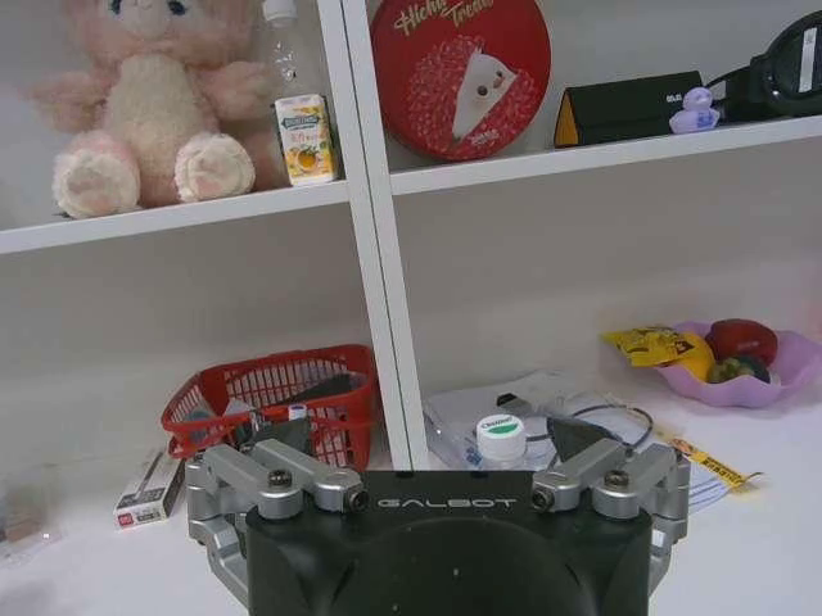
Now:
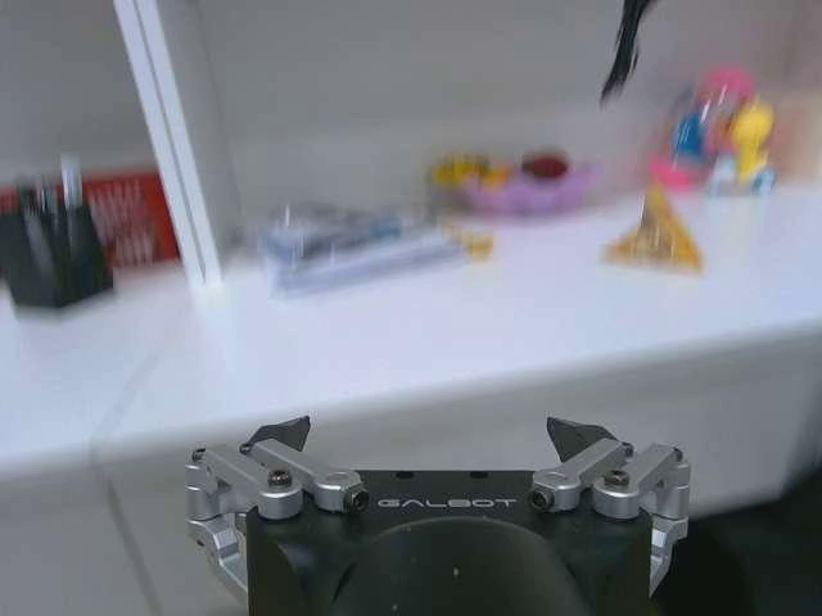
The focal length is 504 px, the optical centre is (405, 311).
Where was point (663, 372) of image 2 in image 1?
out of view
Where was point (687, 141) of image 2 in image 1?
out of view
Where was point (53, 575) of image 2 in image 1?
out of view
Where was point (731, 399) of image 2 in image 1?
out of view
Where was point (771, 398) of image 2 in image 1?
out of view
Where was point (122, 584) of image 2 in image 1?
out of view
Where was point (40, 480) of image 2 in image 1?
out of view
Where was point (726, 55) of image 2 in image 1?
out of view
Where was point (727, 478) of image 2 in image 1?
out of view
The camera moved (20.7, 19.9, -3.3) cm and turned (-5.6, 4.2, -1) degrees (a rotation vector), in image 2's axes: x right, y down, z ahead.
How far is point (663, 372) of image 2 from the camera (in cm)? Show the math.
Match in image 1: out of view, so can't triangulate
Depth by eye ≈ 33.0 cm
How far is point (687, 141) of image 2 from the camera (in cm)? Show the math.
Match in image 1: out of view, so can't triangulate
Depth by eye ≈ 73.1 cm
